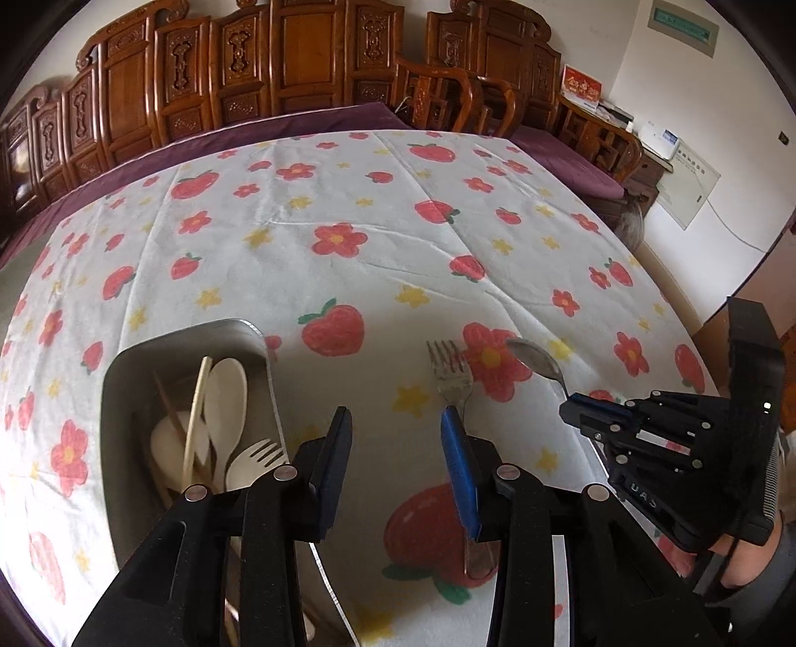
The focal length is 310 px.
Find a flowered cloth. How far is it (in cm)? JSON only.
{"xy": [357, 248], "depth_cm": 28.5}
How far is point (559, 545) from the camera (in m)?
0.156
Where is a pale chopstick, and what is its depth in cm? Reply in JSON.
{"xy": [189, 455], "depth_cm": 13.6}
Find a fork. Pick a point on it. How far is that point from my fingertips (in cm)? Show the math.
Where the fingertips would meet: at (396, 418), depth ≈ 13.1 cm
Fork: at (451, 369), depth ≈ 22.2 cm
Forward = object depth − fingertip depth = 22.2 − 13.1 = 9.1 cm
Right of the fingertips ≈ 4.0 cm
Down from the fingertips ≈ -1.2 cm
Distance = √(forward² + right² + down²) = √(9.1² + 4.0² + (-1.2)²) = 10.0 cm
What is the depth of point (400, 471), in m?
0.181
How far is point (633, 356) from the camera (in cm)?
25.9
